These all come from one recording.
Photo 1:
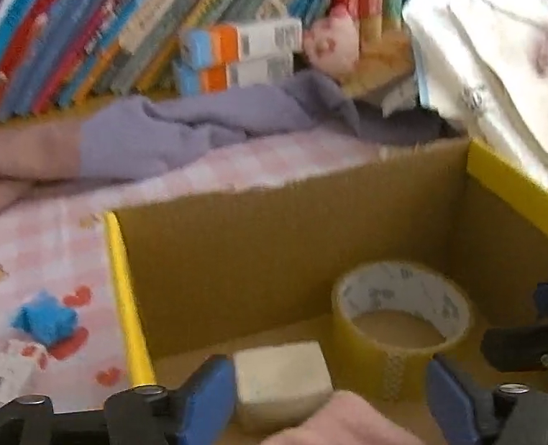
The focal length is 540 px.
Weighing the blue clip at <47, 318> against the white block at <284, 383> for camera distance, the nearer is the white block.
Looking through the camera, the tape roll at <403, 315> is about 0.358m away.
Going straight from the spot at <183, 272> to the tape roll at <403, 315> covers 0.153m.
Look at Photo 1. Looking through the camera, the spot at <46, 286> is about 0.407m away.
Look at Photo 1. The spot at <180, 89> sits 0.624m from the camera.
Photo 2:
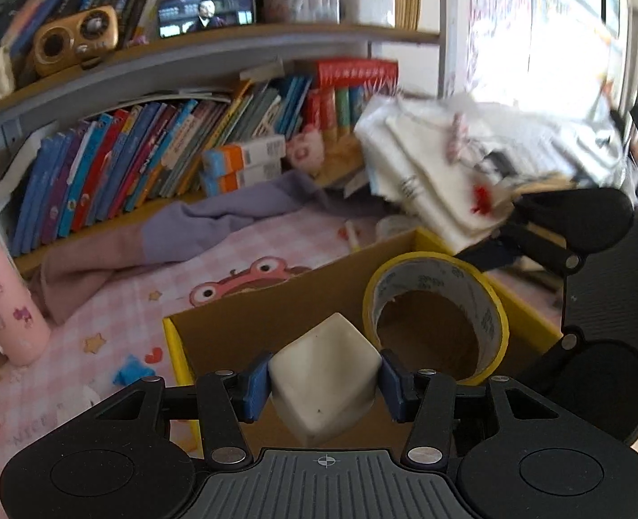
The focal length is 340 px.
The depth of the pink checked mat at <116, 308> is 0.395m.
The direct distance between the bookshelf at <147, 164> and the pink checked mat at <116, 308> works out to 0.267m.
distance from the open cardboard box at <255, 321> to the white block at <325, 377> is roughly 0.144m
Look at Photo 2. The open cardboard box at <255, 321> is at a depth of 0.259m.
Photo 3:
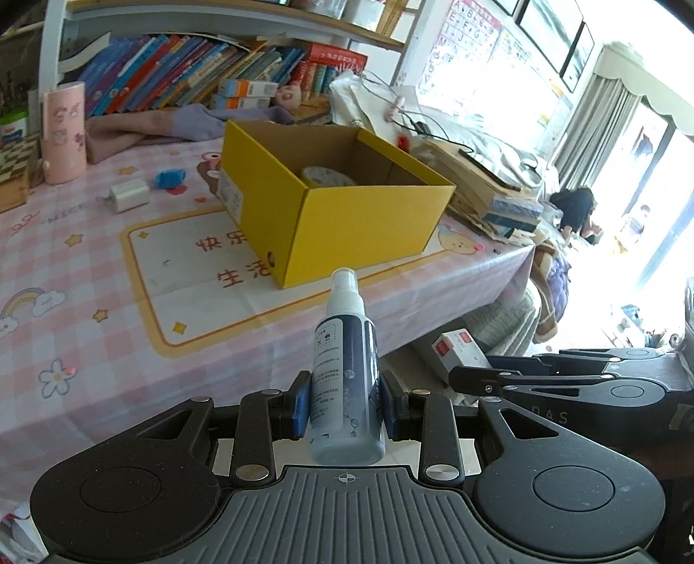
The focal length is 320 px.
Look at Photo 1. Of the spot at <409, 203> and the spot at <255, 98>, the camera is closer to the spot at <409, 203>.
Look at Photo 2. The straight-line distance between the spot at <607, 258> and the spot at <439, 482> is 0.123m.
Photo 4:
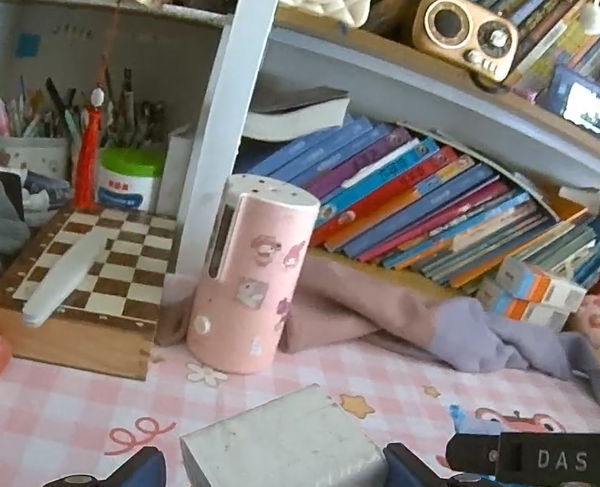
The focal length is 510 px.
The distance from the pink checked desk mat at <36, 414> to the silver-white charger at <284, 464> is 0.274m.
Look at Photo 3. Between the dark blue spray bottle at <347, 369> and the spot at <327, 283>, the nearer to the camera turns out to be the dark blue spray bottle at <347, 369>.
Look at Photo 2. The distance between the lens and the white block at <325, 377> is 0.125m.
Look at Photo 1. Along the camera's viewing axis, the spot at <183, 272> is 0.308m out.
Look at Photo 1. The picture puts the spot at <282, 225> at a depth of 0.313m.
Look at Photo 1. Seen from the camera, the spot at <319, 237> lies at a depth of 0.327m.
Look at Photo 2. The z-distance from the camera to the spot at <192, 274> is 0.450m.
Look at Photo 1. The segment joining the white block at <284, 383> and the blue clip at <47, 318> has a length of 0.176m.
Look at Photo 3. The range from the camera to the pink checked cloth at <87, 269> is 0.261m.
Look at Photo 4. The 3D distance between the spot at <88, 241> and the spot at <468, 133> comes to 0.590m.
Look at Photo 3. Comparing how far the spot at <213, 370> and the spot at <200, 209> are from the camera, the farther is the spot at <200, 209>.
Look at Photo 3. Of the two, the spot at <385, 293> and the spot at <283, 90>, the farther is the spot at <283, 90>.
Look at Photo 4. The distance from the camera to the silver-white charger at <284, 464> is 0.120m.
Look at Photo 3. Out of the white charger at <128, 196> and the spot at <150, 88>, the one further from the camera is the spot at <150, 88>.
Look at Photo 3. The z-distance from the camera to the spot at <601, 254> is 2.581m.
